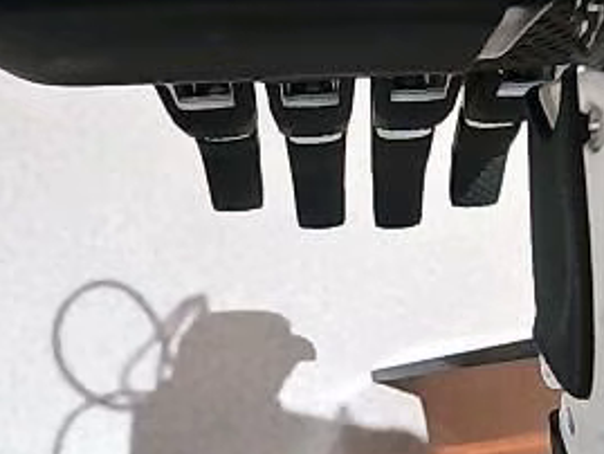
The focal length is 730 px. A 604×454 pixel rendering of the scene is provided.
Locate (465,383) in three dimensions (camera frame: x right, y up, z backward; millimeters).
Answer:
(146, -139, -630)

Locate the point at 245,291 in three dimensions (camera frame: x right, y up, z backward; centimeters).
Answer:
(-4.8, -5.7, -64.4)

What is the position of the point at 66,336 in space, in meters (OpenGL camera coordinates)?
(-0.189, -0.089, -0.602)

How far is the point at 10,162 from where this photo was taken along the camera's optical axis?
658mm

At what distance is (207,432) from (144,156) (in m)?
0.258

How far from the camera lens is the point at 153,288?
2.071ft

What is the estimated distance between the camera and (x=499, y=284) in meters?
0.690

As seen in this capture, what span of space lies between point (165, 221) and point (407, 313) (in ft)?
0.767

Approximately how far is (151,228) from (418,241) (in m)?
0.248

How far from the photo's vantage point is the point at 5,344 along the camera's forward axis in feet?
1.942

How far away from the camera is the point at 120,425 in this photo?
579mm

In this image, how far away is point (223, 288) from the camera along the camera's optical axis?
2.104 ft

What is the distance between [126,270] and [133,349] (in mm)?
70

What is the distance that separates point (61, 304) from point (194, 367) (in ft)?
0.392

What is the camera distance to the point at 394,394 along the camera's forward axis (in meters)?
0.626

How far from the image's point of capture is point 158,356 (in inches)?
23.94

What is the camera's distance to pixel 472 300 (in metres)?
0.678
